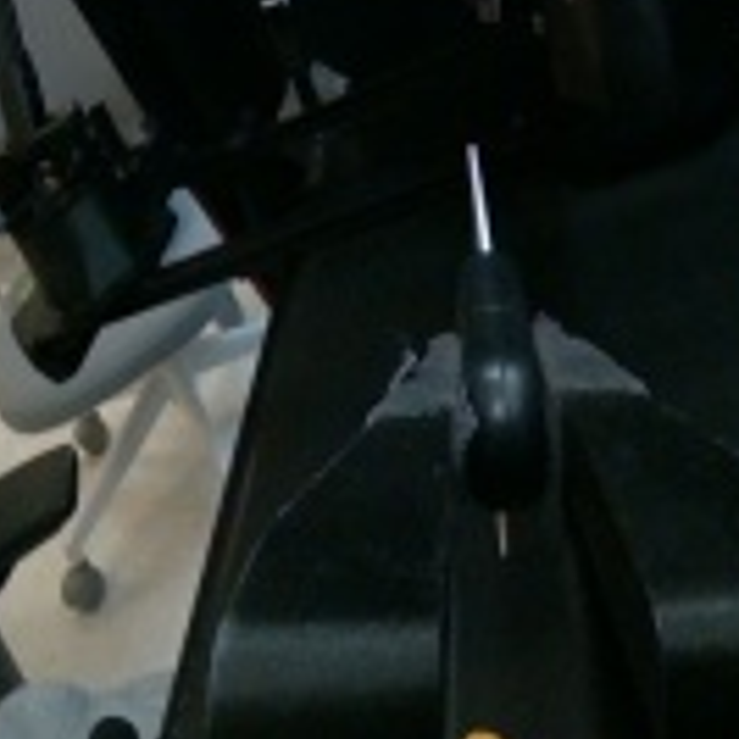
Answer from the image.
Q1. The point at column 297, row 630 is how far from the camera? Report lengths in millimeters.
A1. ~78 mm

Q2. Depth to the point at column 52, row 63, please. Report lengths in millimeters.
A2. ~1033 mm

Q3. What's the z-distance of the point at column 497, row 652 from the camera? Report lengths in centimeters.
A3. ~42.5 cm

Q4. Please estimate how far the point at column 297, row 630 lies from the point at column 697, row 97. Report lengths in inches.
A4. ~22.9 in

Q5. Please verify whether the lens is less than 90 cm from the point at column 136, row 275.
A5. Yes

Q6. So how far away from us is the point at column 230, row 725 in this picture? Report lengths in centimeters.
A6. ~7.5 cm

